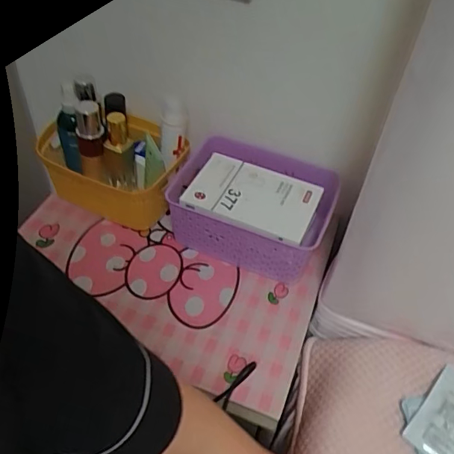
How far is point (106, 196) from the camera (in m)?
0.735
